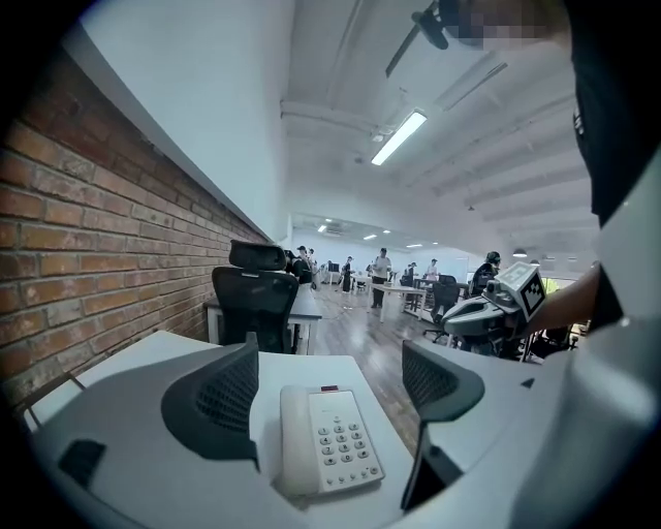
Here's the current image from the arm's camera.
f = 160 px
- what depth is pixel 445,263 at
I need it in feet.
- The depth is 15.5 feet.
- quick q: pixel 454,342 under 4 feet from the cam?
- no
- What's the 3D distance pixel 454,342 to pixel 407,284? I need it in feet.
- 7.9 feet
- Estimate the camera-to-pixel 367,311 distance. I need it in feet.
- Estimated at 12.9 feet.
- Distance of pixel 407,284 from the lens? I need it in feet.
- Pixel 407,284 sits about 14.2 feet away.
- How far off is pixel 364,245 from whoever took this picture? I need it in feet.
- The depth is 17.8 feet.
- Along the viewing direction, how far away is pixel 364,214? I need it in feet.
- 11.4 feet from the camera.
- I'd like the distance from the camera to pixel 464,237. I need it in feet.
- Close to 14.0 feet.
